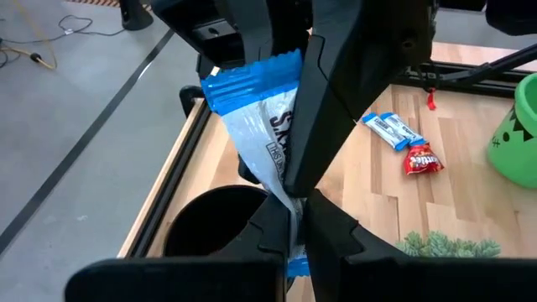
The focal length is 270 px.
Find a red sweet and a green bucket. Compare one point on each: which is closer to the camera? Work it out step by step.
Red sweet: at (421, 157), depth ≈ 45.1 cm
Green bucket: at (513, 137), depth ≈ 40.0 cm
Compare the depths: 40.0 < 45.1
Closer: green bucket
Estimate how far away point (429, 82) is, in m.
0.568
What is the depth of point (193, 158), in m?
0.488
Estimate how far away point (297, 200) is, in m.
0.093
